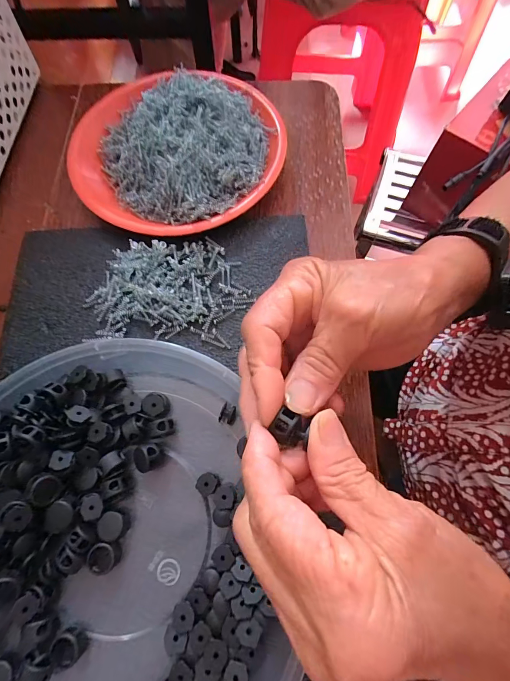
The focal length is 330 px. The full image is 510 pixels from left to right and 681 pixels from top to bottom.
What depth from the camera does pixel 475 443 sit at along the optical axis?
0.821 feet

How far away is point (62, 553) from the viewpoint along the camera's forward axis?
0.196 m

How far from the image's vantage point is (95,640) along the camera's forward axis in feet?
0.649

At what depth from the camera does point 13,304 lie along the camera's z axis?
0.275 metres

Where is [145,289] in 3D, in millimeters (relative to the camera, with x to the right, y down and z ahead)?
(-87, -40, 262)

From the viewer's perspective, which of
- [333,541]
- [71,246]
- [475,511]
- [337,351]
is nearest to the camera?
[333,541]

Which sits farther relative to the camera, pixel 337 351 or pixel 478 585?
pixel 337 351

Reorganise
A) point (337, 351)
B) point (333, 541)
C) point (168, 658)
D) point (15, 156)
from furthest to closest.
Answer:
point (15, 156) → point (168, 658) → point (337, 351) → point (333, 541)

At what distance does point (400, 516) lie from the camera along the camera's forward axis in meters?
0.118

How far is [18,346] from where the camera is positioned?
0.259 meters

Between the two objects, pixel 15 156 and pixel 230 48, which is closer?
pixel 15 156

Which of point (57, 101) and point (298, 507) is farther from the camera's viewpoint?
point (57, 101)

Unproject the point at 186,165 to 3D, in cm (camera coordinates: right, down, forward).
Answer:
(-5.7, -14.6, 27.6)

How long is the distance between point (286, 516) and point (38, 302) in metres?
0.263

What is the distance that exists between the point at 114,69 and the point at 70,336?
1.291m

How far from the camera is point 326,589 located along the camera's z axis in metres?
0.100

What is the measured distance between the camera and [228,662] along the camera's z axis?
18.0cm

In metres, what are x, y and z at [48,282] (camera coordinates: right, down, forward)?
(-0.175, -0.049, 0.279)

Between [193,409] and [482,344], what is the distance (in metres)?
0.258

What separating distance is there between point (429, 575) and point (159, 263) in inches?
9.91

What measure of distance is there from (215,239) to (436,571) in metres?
0.256

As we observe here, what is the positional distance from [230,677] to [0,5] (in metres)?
0.545

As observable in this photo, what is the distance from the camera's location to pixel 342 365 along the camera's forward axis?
16.3cm
